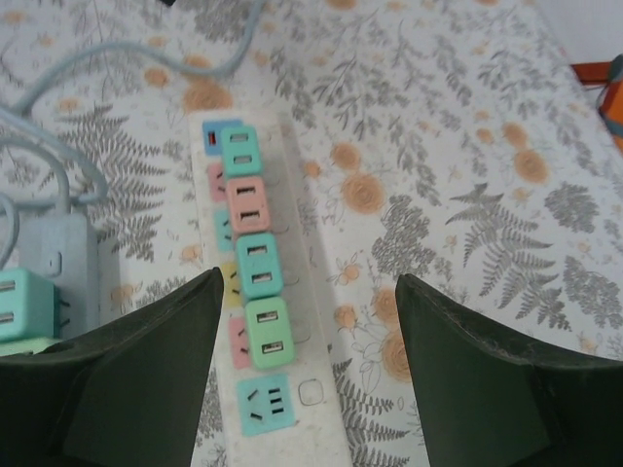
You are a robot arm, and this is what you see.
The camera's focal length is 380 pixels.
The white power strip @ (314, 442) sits 15.4 cm from the gripper's fingertips.
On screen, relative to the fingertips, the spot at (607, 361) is lower.
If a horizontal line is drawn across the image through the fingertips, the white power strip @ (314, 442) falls below it.
